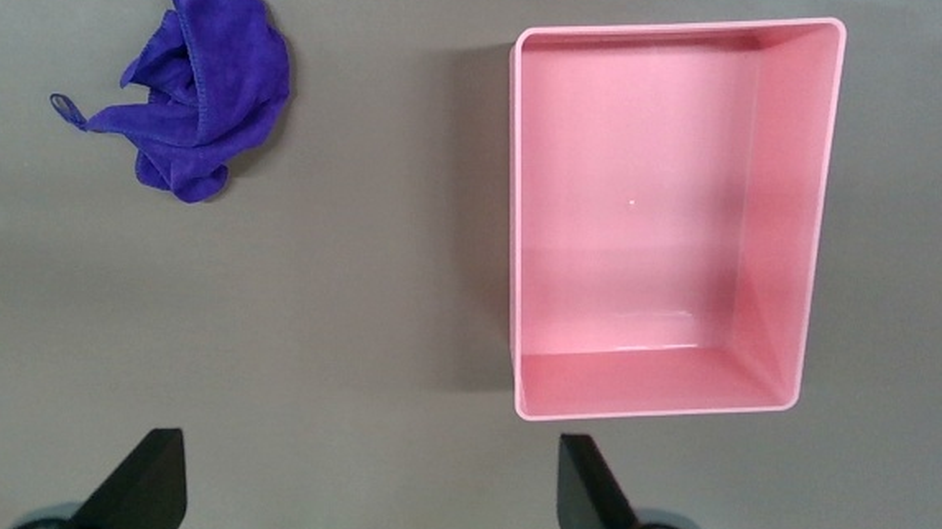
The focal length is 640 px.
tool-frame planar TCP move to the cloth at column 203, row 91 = Left 6.3 inches; up 4.6 inches.
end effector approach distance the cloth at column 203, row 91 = 14.3 inches.
